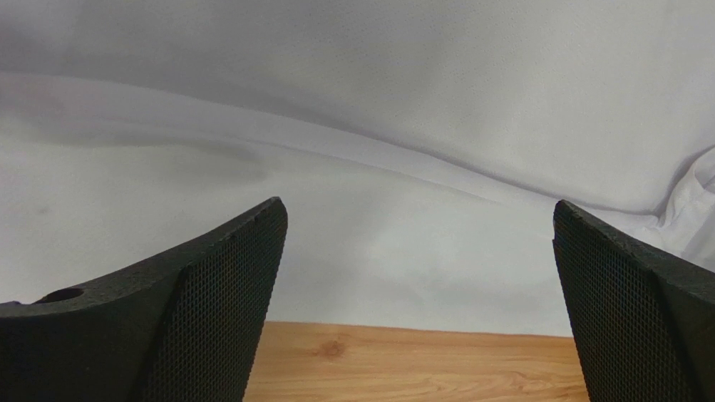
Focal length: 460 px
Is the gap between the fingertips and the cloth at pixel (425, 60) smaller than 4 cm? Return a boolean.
false

